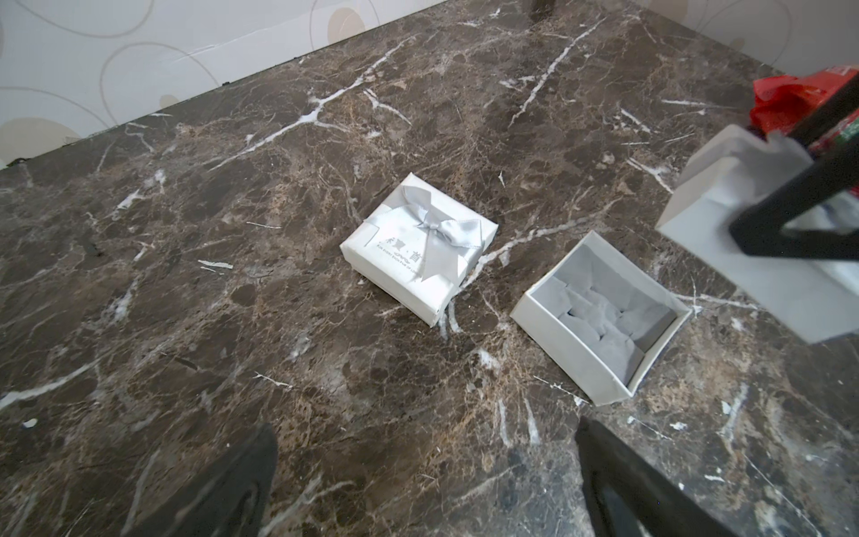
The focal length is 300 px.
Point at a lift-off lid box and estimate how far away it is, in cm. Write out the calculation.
Pixel: (598, 321)
Opposite edges: (559, 366), (642, 271)
Size in the image = sqrt((642 - 559)^2 + (366 - 271)^2) = 126 px
Physical size: about 7.5 cm
Depth = focal length * physical size / size in the image = 300 * 7.5 / 126 = 17.9 cm
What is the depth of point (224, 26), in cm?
31.9
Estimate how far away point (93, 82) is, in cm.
28.2
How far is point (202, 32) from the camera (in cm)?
31.0
